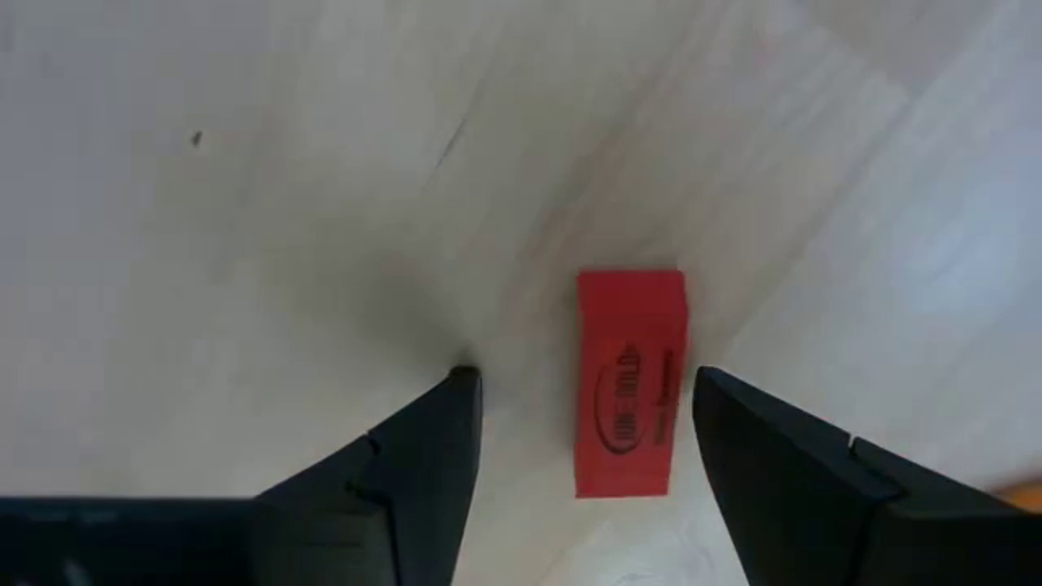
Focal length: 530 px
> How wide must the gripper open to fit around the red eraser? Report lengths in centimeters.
Close to 1.9cm.
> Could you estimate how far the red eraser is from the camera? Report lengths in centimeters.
Its depth is about 9.8cm.
